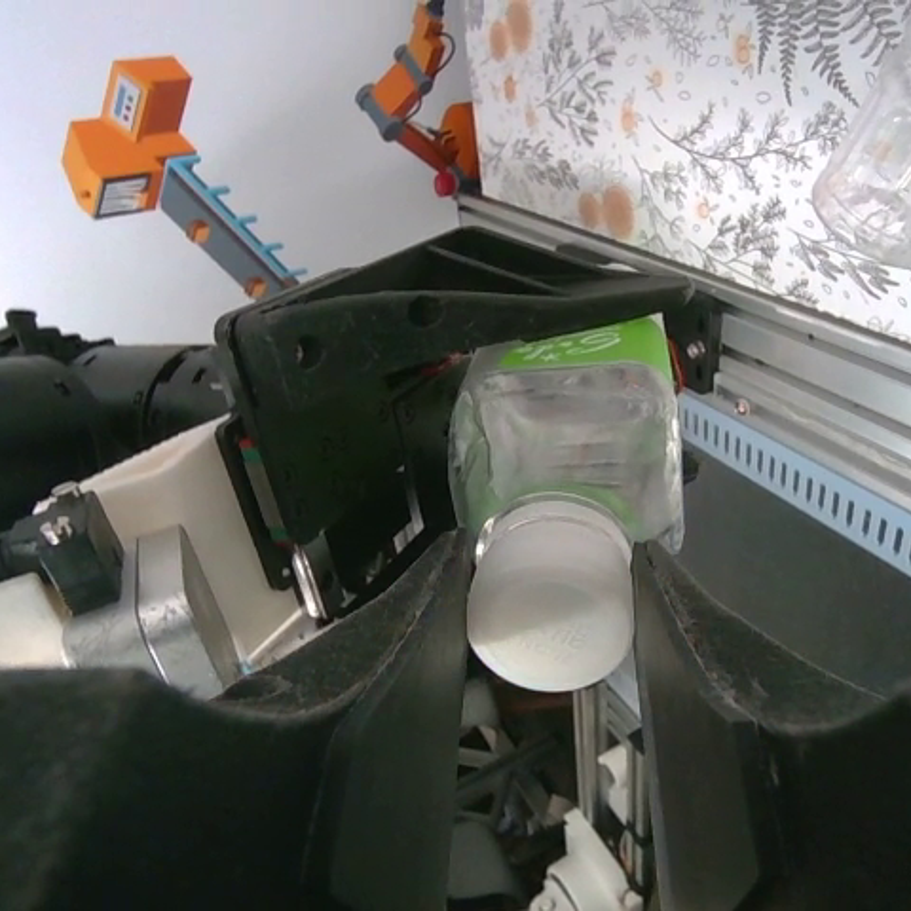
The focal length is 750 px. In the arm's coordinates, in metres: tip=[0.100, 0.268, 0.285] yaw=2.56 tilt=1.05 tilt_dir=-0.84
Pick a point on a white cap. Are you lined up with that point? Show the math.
White cap: pixel (551, 593)
Spot straight below the gripper: right of the image
Offset right in the image: about 0.013 m, after correcting for the viewing angle (in raw pixels, the point is left of the landing spot)
Offset up in the image: about 0.004 m
Image right, in the arm's axes = (cos(yaw), sin(yaw)) = (cos(2.56), sin(2.56)) = (-0.836, 0.549)
Image up, in the arm's axes = (-sin(yaw), cos(yaw)) = (-0.549, -0.836)
Move = offset right * image right + offset up * image up = 0.013 * (-0.836, 0.549) + 0.004 * (-0.549, -0.836) = (-0.013, 0.004) m
Target = tip + move = (0.100, 0.268) + (-0.013, 0.004) = (0.087, 0.272) m
Length of the move = sqrt((-0.013)^2 + 0.004^2) = 0.014 m
Lined up (within 0.02 m)? 0.014 < 0.02, so yes
